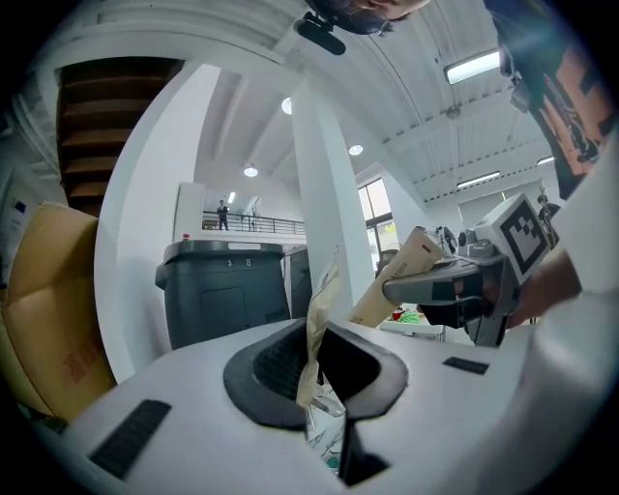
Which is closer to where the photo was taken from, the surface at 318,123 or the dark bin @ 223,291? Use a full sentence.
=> Of the two, the surface at 318,123 and the dark bin @ 223,291, the one nearest the camera is the dark bin @ 223,291.
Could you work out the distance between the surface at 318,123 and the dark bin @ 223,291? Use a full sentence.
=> The surface at 318,123 and the dark bin @ 223,291 sit about 958 millimeters from each other.
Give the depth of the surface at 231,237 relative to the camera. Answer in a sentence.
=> The distance between the camera and the surface at 231,237 comes out to 5302 millimeters.
